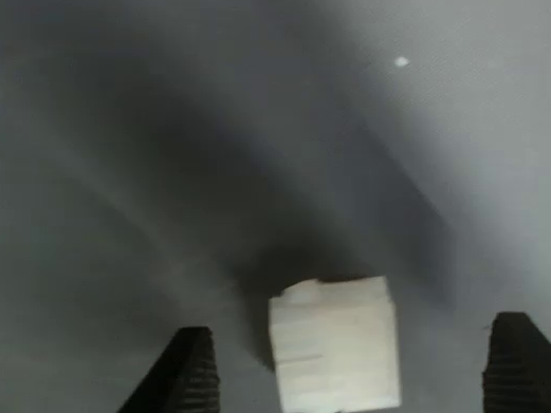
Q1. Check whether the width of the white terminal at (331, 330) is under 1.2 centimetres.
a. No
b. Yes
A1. a. No

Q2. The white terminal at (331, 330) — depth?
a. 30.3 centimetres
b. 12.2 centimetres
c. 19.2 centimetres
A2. b. 12.2 centimetres

